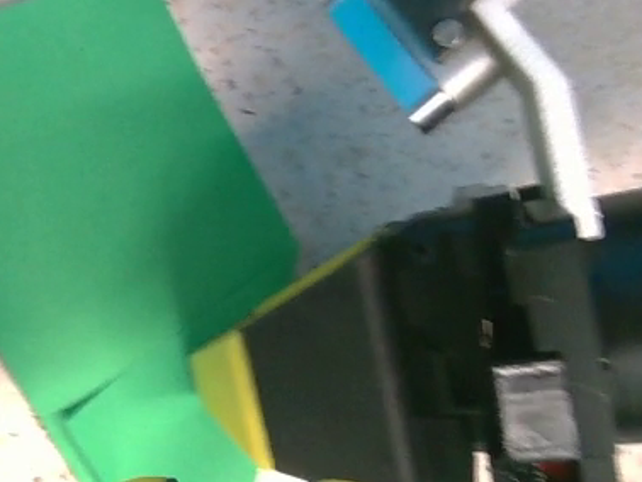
- camera to the spot at pixel (x=349, y=116) distance pls
Give it in metres.
- 0.234 m
- What depth would a depth sensor at the camera report for the spot at pixel (x=566, y=285), in metres?
- 0.115 m
- Is distance camera to the spot at pixel (x=440, y=34) smaller than 0.2 m?
- yes
- From the viewpoint of this shot, is the spot at pixel (x=114, y=474) under 0.1 m away?
- no
